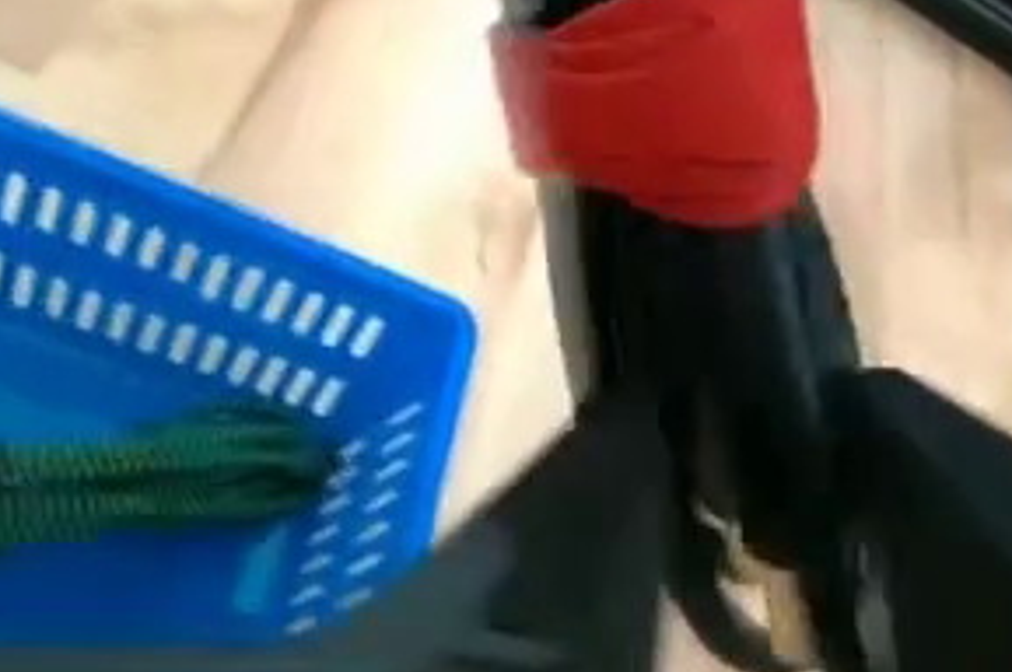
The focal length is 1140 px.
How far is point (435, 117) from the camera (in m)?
0.362
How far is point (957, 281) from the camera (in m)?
0.466
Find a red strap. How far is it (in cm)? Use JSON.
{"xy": [663, 113], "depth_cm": 8.7}
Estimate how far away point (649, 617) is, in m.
0.082
